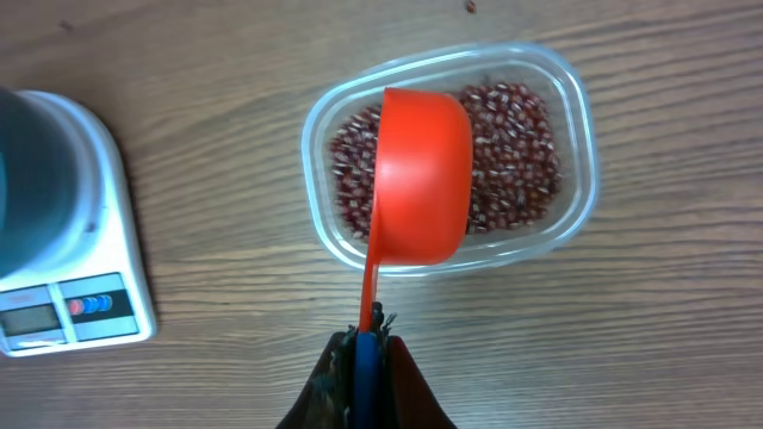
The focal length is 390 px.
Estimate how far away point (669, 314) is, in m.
0.26
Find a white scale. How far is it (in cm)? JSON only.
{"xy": [75, 299], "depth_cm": 32.4}
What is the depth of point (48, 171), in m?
0.26
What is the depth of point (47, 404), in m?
0.36
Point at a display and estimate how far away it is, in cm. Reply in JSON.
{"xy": [32, 319], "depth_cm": 33.5}
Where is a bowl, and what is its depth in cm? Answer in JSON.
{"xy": [446, 69], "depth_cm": 21.5}
